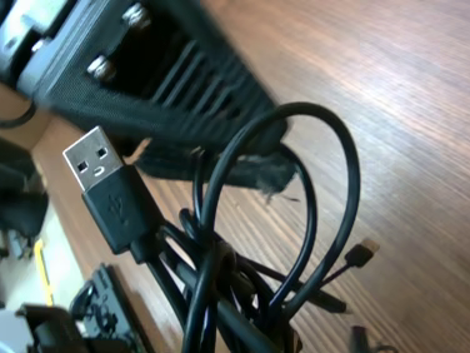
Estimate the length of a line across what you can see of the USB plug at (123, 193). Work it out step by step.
Real size ≈ 1.6 cm
Opposite edges: (91, 212), (142, 183)
Apparent size = √((142 − 91)² + (212 − 183)²) = 59 px
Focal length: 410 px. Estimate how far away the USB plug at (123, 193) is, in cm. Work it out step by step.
Depth = focal length × real size ÷ apparent size = 410 × 1.6 ÷ 59 = 11.1 cm
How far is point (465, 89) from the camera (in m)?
0.333
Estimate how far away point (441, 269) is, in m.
0.313
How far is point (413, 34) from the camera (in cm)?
37.2
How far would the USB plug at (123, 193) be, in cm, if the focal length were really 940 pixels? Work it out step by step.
Depth = focal length × real size ÷ apparent size = 940 × 1.6 ÷ 59 = 25.5 cm
